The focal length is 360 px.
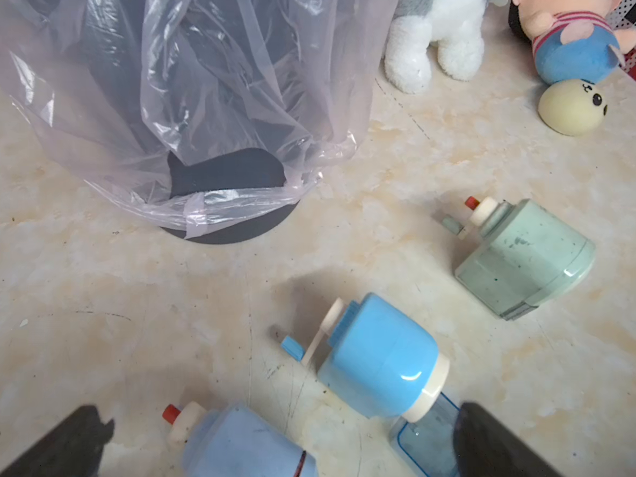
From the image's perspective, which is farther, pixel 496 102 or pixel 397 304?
pixel 496 102

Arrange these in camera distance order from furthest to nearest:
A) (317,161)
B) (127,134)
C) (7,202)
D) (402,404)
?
(7,202)
(317,161)
(402,404)
(127,134)

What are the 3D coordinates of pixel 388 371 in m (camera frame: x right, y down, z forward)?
(0.042, 0.077, 0.237)

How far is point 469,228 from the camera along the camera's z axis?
35.2 centimetres

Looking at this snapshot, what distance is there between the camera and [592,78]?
478mm

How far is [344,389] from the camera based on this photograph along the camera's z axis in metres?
0.272

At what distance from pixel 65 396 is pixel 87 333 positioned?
0.045 m

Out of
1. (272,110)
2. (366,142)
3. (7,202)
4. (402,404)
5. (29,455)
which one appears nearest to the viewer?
(29,455)

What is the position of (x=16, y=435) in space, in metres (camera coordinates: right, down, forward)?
(-0.220, 0.135, 0.247)

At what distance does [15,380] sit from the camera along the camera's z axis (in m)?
0.262

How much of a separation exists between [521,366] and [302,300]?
7.63 inches

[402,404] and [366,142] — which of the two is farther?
[366,142]

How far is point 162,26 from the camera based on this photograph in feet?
0.463

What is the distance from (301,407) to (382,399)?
7.8cm

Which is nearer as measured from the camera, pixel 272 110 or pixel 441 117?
pixel 272 110

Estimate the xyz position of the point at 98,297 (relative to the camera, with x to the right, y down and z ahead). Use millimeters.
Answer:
(-193, 49, 300)

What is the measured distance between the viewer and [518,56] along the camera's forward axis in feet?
1.814

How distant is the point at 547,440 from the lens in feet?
1.038

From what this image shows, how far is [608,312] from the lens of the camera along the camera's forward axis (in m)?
0.380

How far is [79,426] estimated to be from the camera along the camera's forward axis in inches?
3.27

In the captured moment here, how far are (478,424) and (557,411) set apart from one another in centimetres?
29.7

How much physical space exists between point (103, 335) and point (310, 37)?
269mm

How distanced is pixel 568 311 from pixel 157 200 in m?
0.378
